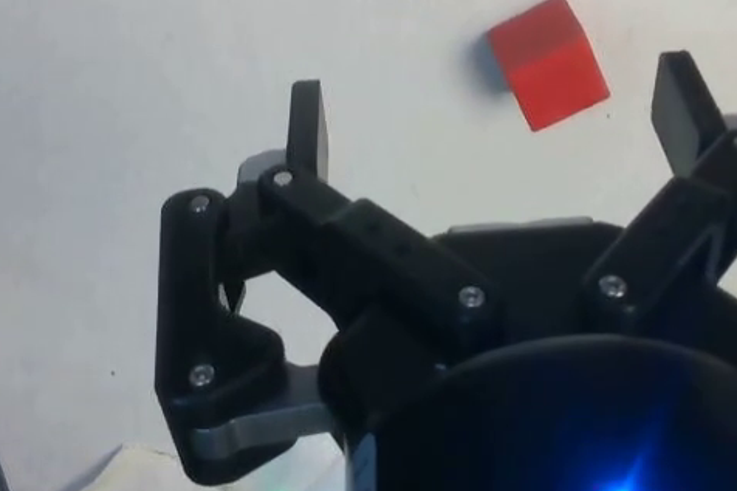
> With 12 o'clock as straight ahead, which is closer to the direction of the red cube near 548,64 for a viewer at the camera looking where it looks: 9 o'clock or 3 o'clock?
3 o'clock
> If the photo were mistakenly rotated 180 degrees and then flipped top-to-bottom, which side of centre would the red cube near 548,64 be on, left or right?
left
